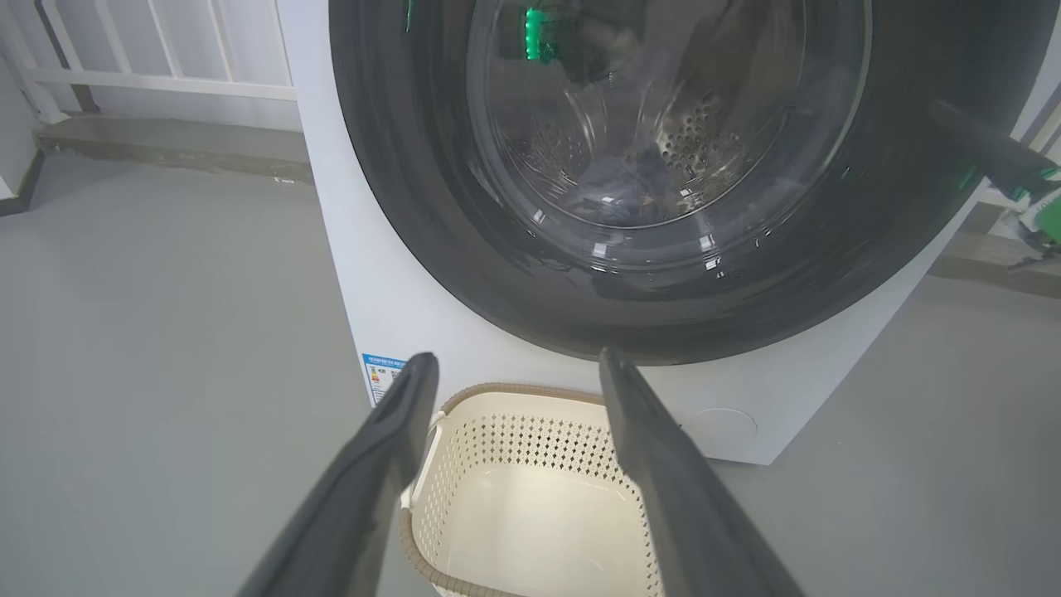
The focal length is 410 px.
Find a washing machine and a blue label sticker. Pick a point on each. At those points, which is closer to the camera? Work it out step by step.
Washing machine: at (738, 222), depth ≈ 35.2 cm
Blue label sticker: at (381, 367), depth ≈ 52.0 cm
Depths: 35.2 < 52.0
Closer to the camera: washing machine
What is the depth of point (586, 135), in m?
0.354
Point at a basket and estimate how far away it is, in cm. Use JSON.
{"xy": [525, 523], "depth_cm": 48.6}
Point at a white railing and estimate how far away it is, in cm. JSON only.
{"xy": [249, 88], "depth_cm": 97.7}
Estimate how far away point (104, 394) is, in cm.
56.3
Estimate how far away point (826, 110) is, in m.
0.286
